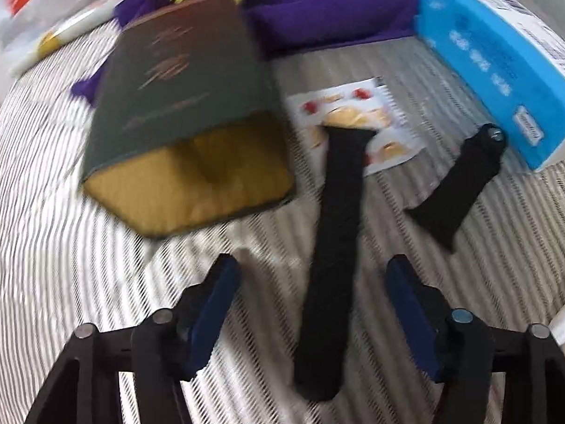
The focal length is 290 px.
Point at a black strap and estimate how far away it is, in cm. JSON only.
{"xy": [325, 318], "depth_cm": 11.2}
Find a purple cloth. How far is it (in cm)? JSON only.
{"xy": [310, 10], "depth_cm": 17.0}
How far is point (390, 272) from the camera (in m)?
0.107
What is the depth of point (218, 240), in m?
0.129
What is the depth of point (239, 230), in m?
0.131
